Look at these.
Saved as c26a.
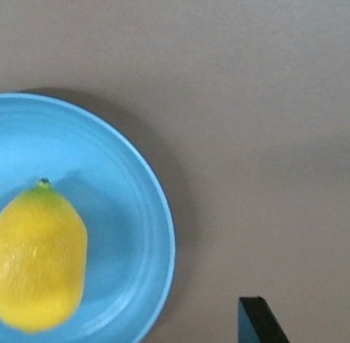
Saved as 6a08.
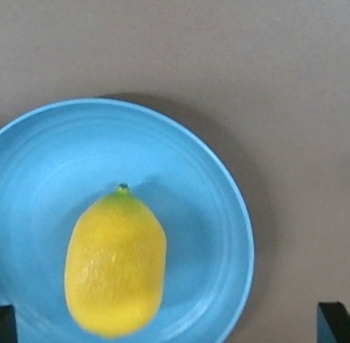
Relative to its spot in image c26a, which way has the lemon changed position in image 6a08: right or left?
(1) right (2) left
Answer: 1
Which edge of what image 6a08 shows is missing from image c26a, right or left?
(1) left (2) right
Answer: 1
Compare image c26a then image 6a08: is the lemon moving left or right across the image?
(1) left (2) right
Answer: 2
